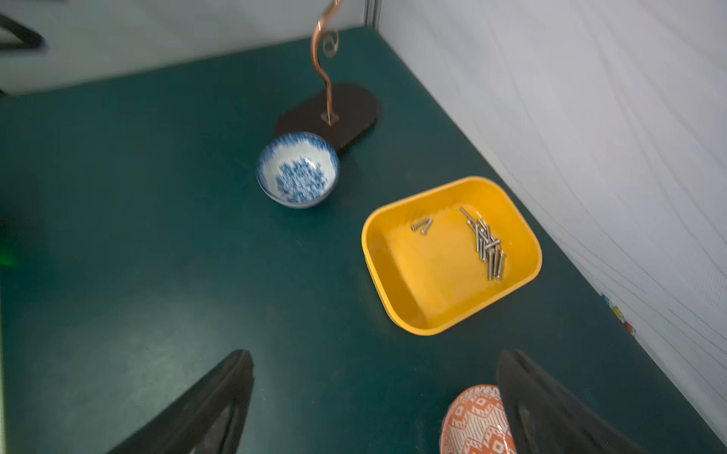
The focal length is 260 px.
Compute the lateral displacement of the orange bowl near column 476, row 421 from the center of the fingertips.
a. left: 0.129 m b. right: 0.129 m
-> b.
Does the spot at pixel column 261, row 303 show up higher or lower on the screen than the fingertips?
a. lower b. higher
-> b.
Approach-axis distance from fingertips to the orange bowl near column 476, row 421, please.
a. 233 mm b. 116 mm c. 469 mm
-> b.
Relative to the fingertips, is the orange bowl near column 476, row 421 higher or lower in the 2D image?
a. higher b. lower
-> b.
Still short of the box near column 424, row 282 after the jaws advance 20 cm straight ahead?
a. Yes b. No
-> a.
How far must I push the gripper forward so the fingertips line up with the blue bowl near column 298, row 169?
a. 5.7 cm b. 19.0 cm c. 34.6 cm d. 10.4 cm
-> c.
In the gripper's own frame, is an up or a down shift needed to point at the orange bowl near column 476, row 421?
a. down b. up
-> a.
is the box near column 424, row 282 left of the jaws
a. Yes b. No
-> b.
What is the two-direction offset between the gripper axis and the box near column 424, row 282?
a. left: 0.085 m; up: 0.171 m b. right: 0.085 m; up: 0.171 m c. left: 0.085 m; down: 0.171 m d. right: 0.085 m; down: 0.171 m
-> d.
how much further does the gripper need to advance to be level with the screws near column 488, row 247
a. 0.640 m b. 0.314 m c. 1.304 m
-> b.
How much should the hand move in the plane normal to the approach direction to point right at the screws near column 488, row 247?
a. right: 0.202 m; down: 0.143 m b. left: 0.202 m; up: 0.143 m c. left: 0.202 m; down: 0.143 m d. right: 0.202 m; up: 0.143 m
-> a.
